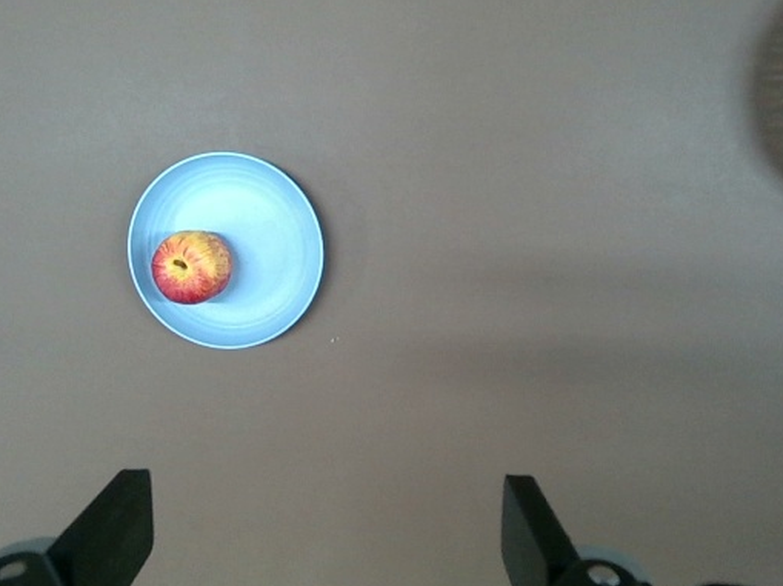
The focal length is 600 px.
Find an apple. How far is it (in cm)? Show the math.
Location: (193, 260)
Edges: (151, 267), (231, 267)
Apparent size = 231 - 151 = 80 px
Actual size ≈ 7.5 cm
Distance from the camera = focal length · actual size / apparent size = 600 · 7.5 / 80 = 56.2 cm
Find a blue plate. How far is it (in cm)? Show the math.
Location: (233, 196)
Edges: (225, 153), (225, 348)
Apparent size = 348 - 153 = 195 px
Actual size ≈ 20.0 cm
Distance from the camera = focal length · actual size / apparent size = 600 · 20.0 / 195 = 61.5 cm
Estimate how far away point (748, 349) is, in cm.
62.6
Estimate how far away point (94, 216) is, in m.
0.624
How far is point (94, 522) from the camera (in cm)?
12.3
